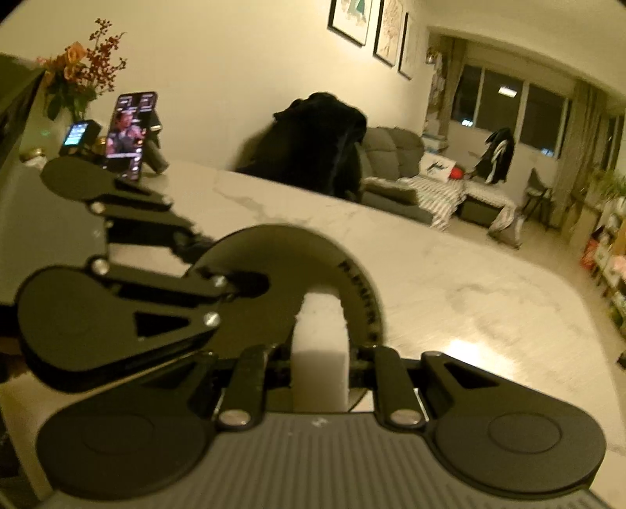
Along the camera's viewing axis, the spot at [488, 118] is 4.142 meters out.
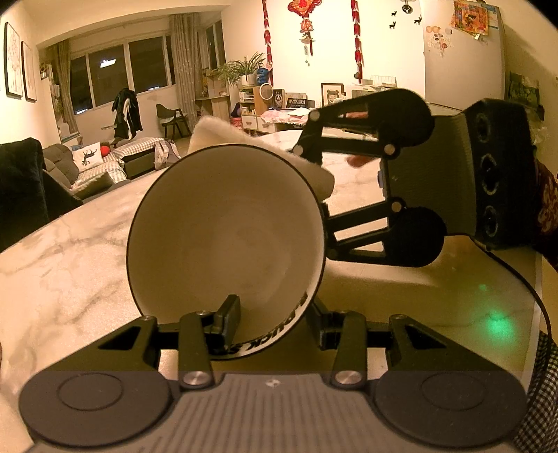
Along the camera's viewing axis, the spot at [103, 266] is 0.262 meters out.
